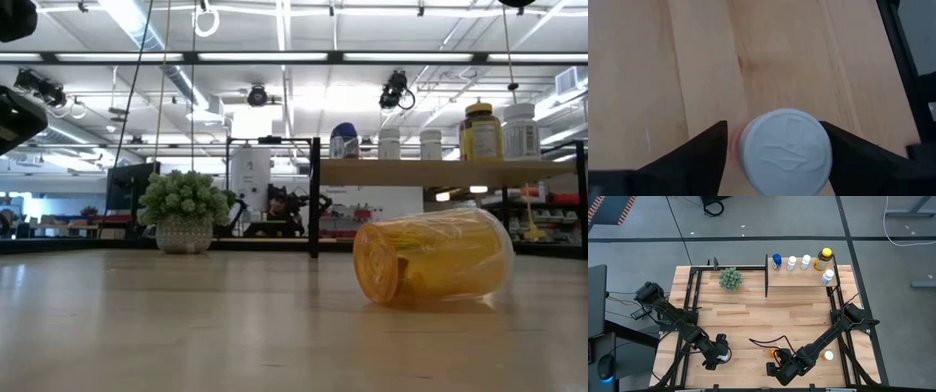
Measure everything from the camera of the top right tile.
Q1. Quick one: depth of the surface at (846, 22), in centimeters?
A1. 20.7cm

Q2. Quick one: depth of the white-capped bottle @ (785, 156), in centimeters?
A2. 8.4cm

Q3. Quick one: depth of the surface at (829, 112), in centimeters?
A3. 18.5cm

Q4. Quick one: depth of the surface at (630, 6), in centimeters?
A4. 16.0cm

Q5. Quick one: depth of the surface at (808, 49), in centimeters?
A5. 19.1cm

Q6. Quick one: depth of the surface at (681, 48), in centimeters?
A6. 16.4cm

